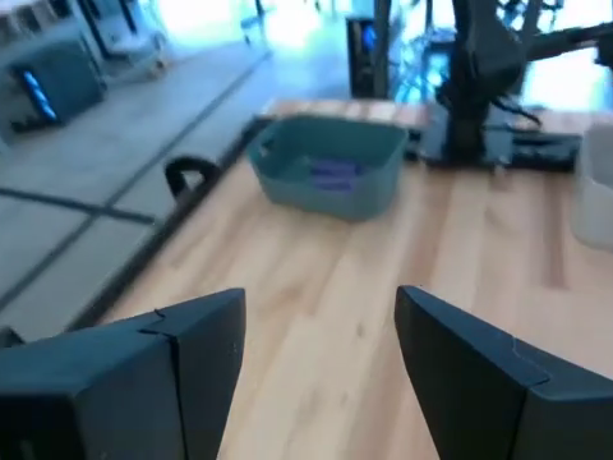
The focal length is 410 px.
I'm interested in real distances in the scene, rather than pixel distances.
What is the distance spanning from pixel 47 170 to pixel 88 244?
0.996 metres

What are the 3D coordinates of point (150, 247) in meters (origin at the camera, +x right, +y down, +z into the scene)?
(-0.215, 0.024, 0.556)

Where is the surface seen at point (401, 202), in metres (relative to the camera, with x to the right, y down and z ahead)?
(0.130, -0.038, 0.578)

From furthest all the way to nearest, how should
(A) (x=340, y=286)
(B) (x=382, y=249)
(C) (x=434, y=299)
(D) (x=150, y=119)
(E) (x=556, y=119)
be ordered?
(D) (x=150, y=119) > (E) (x=556, y=119) > (B) (x=382, y=249) > (A) (x=340, y=286) > (C) (x=434, y=299)

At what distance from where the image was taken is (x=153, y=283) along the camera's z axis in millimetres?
518

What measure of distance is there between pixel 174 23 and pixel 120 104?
1866mm

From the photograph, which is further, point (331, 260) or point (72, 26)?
point (72, 26)

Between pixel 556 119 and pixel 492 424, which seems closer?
pixel 492 424

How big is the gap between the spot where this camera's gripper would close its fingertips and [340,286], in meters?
0.373

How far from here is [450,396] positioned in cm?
7.9

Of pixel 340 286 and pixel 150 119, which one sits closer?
pixel 340 286

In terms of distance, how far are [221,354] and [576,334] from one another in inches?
16.85

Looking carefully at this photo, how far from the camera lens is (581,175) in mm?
472

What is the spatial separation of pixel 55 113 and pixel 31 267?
160.6 cm

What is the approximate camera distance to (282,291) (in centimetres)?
48.3

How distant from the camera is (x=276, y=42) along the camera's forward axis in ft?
12.425

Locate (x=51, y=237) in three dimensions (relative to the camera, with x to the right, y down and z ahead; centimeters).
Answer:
(-130.5, 3.5, 203.0)

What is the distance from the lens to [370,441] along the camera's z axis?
0.347 m

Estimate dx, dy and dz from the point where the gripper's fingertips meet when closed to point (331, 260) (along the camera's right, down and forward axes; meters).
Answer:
(0.026, 0.017, 0.402)

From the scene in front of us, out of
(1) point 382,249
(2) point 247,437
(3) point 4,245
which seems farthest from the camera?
(3) point 4,245

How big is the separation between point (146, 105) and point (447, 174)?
3.057 metres

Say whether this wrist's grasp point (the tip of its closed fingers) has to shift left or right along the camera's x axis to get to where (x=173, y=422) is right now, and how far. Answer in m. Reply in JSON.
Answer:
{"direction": "left", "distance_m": 0.022}

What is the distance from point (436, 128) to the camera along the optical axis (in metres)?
0.666

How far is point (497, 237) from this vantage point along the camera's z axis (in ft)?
1.669

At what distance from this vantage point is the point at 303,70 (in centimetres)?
322.4

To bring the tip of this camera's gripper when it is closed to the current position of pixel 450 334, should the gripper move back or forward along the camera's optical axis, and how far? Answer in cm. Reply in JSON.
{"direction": "back", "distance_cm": 3.2}

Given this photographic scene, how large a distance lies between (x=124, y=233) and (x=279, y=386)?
1.806m
